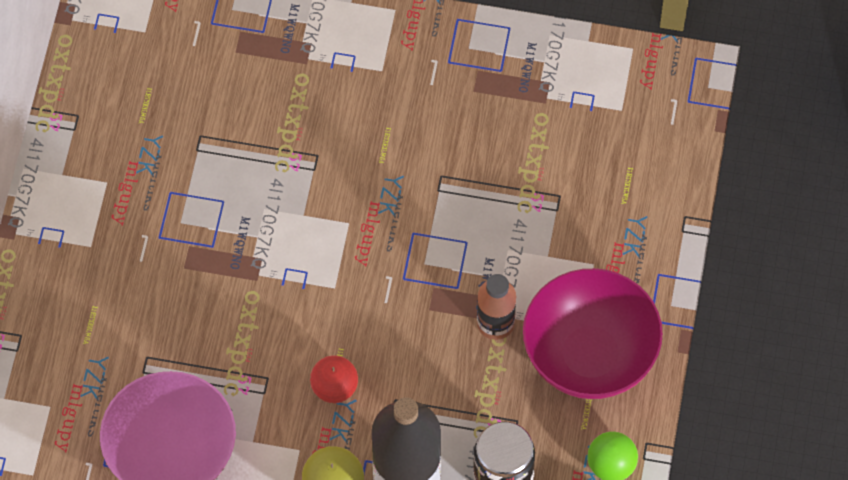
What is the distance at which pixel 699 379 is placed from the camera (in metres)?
5.510

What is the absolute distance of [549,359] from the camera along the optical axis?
14.843 ft

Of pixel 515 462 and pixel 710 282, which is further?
pixel 710 282

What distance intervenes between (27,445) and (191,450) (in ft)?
0.721

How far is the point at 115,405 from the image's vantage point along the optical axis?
4447 mm

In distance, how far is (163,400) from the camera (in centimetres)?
448.7

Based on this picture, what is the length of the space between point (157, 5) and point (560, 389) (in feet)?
2.746

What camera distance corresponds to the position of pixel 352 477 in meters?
4.394

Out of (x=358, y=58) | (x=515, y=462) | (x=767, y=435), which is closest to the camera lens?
(x=515, y=462)

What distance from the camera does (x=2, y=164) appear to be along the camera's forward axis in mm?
4575

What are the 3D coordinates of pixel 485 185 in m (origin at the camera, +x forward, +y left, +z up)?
(4.650, -0.085, 0.075)

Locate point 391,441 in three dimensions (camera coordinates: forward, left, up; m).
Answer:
(4.208, 0.041, -0.253)

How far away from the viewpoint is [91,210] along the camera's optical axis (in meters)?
4.634

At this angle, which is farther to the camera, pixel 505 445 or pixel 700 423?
pixel 700 423

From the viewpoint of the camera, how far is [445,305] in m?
4.573

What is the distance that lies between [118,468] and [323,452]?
0.273 metres

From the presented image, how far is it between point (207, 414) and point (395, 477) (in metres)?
0.335
